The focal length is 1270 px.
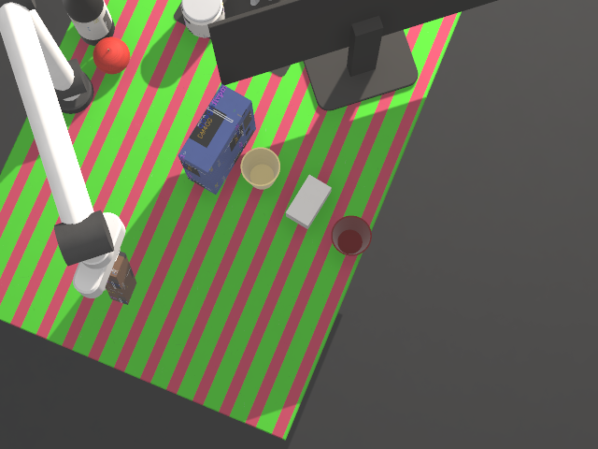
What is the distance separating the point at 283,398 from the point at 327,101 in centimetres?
61.6

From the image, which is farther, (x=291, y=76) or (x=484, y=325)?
(x=484, y=325)

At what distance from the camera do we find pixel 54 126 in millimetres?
2027

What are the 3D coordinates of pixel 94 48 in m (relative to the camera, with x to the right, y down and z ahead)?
(-0.419, -0.362, 2.610)

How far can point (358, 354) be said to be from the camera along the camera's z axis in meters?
3.331

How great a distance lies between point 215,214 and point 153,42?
390mm

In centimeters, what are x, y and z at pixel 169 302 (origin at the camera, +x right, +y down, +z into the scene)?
(-26.2, 15.8, 257.5)

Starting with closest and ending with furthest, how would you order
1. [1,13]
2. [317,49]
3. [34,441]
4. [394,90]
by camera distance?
[1,13] → [317,49] → [394,90] → [34,441]

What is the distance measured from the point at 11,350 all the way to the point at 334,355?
2.775 ft

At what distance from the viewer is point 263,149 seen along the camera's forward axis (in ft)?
8.310

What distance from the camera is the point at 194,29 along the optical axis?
2617mm

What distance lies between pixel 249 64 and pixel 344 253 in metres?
0.414

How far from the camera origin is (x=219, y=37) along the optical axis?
2219mm

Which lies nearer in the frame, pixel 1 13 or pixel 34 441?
pixel 1 13

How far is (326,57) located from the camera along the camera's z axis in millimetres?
2647

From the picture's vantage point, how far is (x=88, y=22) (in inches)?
99.21

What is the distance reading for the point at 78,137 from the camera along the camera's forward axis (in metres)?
2.633
